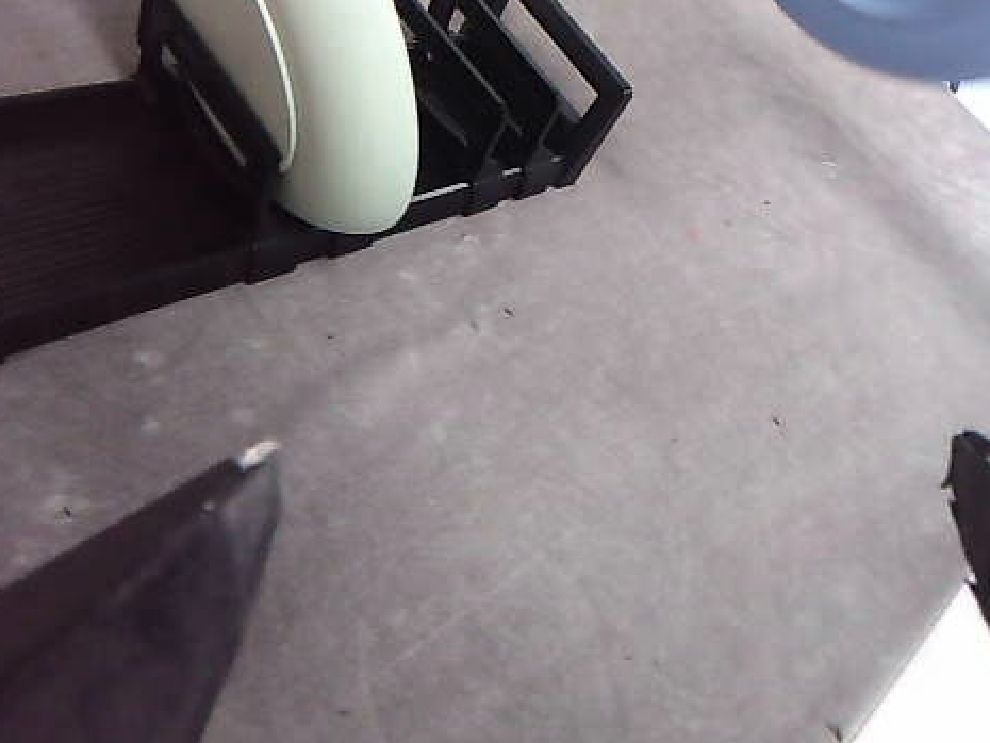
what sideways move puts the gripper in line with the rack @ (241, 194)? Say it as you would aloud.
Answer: left: sixteen centimetres
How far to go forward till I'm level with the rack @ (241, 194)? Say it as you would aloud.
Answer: thirty centimetres
